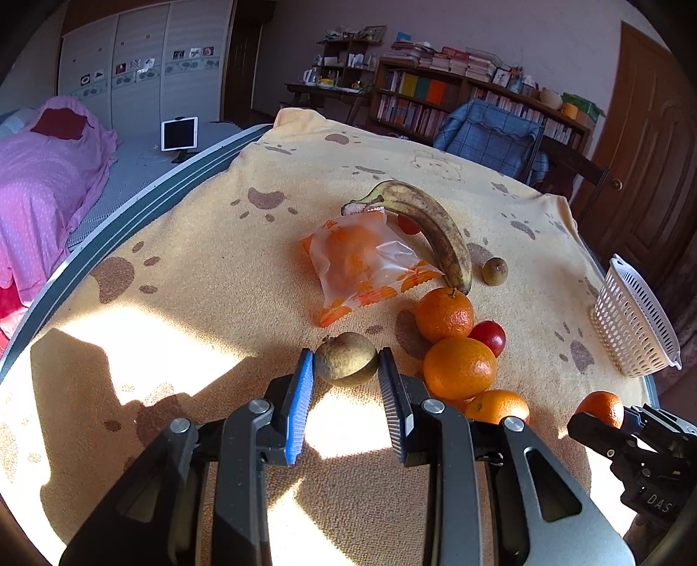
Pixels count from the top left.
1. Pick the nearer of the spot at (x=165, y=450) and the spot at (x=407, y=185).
the spot at (x=165, y=450)
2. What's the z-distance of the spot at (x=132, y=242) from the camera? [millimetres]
approx. 170 mm
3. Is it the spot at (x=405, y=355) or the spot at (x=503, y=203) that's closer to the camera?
the spot at (x=405, y=355)
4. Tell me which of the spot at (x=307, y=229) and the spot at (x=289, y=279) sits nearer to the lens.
the spot at (x=289, y=279)
